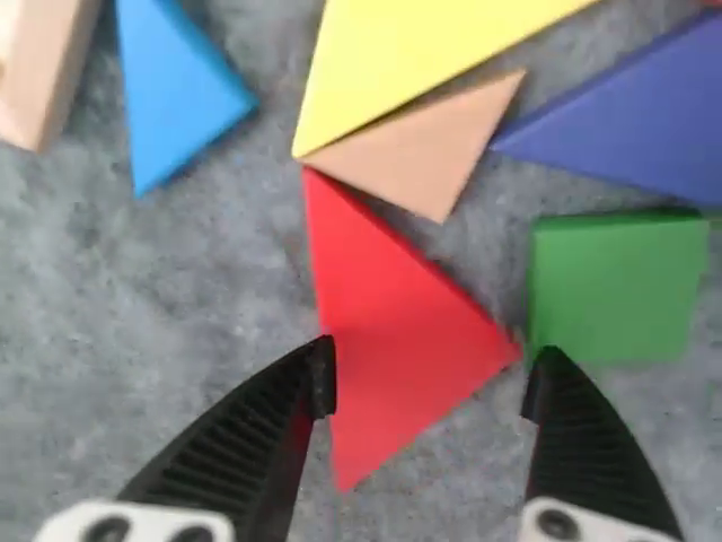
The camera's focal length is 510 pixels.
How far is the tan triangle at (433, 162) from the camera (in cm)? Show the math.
Actual size ~ 2.5 cm
Edge pixels: (409, 111), (453, 205)
Size in the image = sqrt((453 - 409)**2 + (205 - 111)**2) = 104 px
Depth = focal length * actual size / size in the image = 510 * 2.5 / 104 = 12.3 cm
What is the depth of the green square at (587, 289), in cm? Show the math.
Actual size ~ 4.1 cm
Edge pixels: (528, 289), (696, 289)
Size in the image = 696 - 528 = 168 px
Depth = focal length * actual size / size in the image = 510 * 4.1 / 168 = 12.4 cm
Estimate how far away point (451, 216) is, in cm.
13.4
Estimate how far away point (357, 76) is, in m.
0.113
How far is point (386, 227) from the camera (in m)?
0.134
